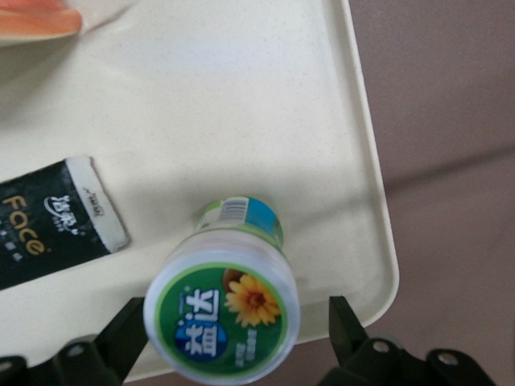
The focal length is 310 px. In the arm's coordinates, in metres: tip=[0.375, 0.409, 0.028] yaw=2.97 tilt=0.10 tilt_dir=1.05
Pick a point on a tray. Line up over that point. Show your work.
Tray: pixel (197, 102)
Spot straight below the gripper: (241, 299)
Gap right in the picture ≈ -0.024 m
Gap up in the picture ≈ 0.097 m
Picture right, in the arm's axes = (cos(yaw), sin(yaw)) = (cos(2.97), sin(2.97)) = (-0.985, 0.171)
Picture up, in the arm's axes = (-sin(yaw), cos(yaw)) = (-0.171, -0.985)
Move = gap right * picture right + gap up * picture up = -0.024 * (-0.985, 0.171) + 0.097 * (-0.171, -0.985) = (0.007, -0.100) m
Goal = tip + move = (0.375, 0.409) + (0.007, -0.100) = (0.382, 0.309) m
Length of the move = sqrt(0.007^2 + (-0.100)^2) = 0.100 m
Already lined up (within 0.02 m)? 0.100 >= 0.02, so no
